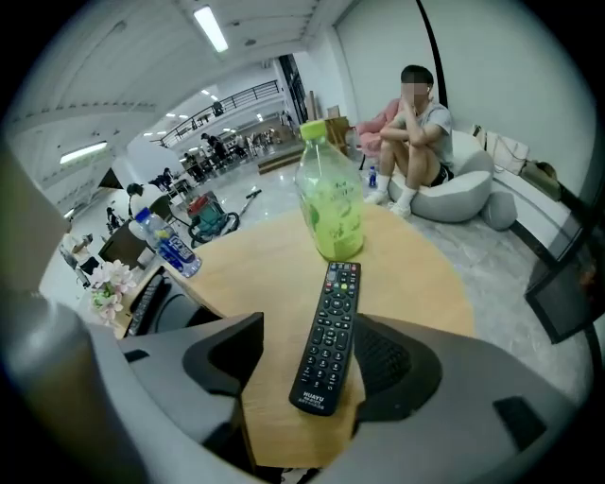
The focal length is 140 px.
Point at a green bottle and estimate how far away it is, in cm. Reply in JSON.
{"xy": [329, 202], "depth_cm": 16.5}
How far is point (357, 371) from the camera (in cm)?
12.0
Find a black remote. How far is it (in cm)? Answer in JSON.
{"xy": [331, 336], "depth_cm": 14.3}
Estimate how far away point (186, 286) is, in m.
0.301
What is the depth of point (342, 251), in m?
0.218
